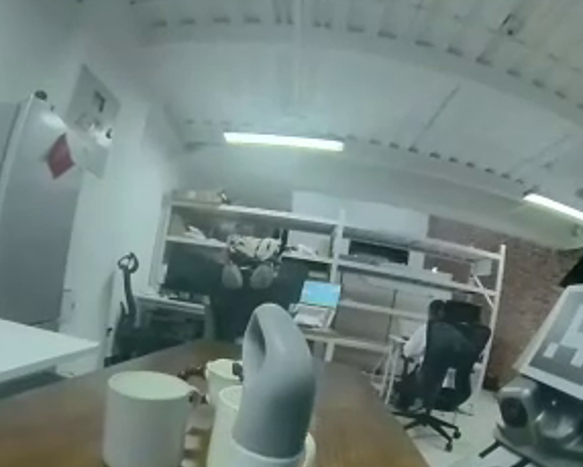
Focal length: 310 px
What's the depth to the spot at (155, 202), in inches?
~130.2 in
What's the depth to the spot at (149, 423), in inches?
~8.5 in
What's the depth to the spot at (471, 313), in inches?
~95.1 in
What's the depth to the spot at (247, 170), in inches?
~175.7 in
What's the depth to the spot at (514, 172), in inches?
~150.7 in
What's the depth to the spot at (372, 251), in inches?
~178.8 in
